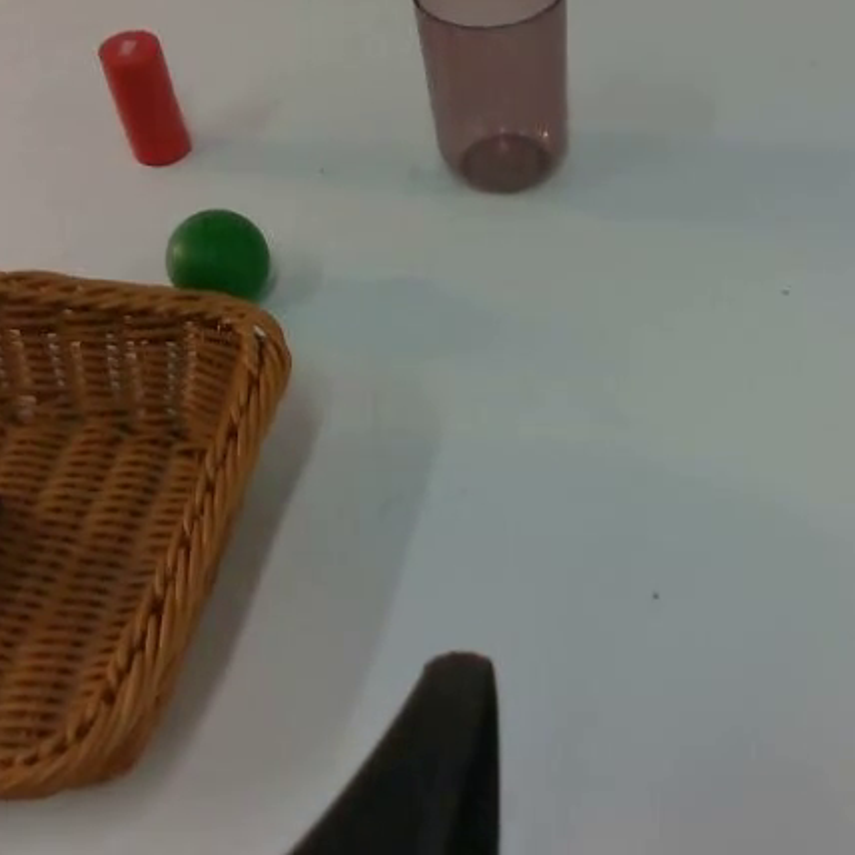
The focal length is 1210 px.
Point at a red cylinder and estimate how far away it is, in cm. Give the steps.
Pixel: (132, 56)
Edges: (123, 32), (167, 164)
Size in pixels = √((167 - 123)² + (164 - 32)²) = 139 px
Real size ≈ 6.7 cm
Distance = focal length × real size / size in pixels = 1210 × 6.7 / 139 = 58.3 cm
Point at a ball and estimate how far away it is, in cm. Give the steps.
Pixel: (216, 250)
Edges: (168, 241), (270, 261)
Size in pixels = √((270 - 168)² + (261 - 241)²) = 104 px
Real size ≈ 4.4 cm
Distance = focal length × real size / size in pixels = 1210 × 4.4 / 104 = 51.2 cm
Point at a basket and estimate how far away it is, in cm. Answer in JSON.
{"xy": [108, 406], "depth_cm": 49.5}
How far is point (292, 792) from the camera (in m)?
0.403
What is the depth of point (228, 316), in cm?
45.7
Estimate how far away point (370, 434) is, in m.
0.505
